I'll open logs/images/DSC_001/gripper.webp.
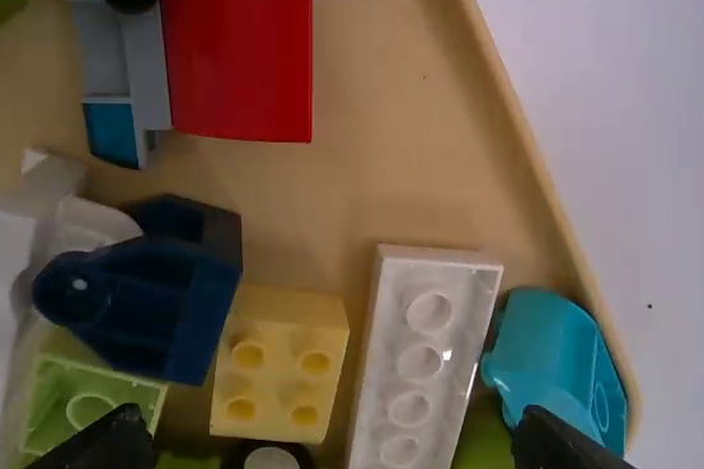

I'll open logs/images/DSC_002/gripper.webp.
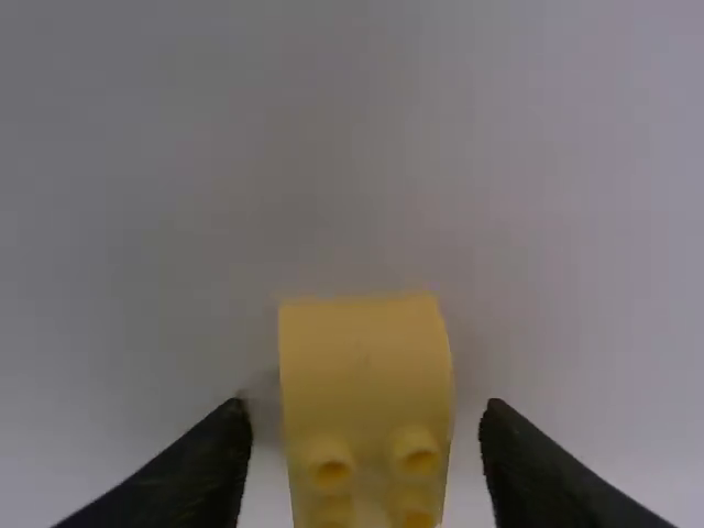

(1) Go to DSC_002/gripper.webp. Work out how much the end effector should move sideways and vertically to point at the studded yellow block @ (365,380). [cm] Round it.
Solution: right by 0, up by 2
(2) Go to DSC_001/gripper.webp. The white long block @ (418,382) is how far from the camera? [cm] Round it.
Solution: 14
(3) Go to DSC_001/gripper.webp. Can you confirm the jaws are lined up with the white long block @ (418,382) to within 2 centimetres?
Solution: no
